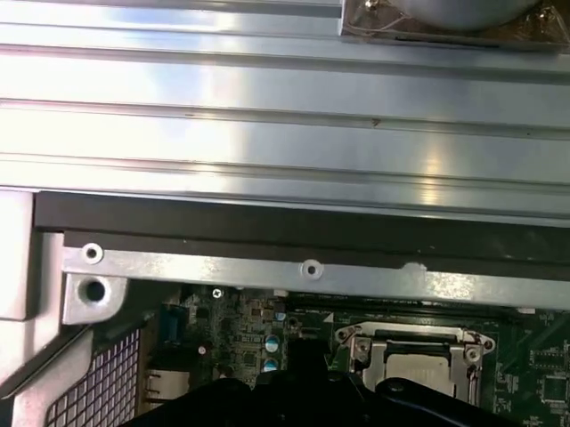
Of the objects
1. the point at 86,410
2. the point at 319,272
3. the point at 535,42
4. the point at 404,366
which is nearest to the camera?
the point at 319,272

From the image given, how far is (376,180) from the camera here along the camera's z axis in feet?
0.86

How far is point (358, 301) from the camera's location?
23.2 centimetres

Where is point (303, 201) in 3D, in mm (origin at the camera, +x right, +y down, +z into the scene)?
(15, -13, 261)

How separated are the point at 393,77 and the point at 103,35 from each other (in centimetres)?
21.0

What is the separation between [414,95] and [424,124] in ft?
0.07

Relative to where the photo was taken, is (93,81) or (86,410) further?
(93,81)

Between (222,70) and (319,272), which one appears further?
(222,70)

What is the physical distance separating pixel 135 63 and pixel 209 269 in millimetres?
220

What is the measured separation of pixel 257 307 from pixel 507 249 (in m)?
0.17

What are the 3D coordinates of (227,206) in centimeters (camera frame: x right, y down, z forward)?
(-1.3, -0.3, 8.1)

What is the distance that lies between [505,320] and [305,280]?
21.1 centimetres

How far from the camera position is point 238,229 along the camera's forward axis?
80 millimetres

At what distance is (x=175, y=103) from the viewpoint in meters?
0.25

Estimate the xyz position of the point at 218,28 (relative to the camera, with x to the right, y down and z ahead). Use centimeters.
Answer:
(-4.7, -13.9, 25.4)

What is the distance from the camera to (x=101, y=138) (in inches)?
9.54

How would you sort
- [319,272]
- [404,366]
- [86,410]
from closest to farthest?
[319,272] < [86,410] < [404,366]

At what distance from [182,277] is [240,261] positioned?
0.01 metres

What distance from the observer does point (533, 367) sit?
23.0 centimetres

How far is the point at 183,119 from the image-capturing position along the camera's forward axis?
0.823 feet

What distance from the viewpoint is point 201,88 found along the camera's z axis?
25.1 cm

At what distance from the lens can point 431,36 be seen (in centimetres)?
25.2

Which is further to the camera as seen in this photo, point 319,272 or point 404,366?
point 404,366
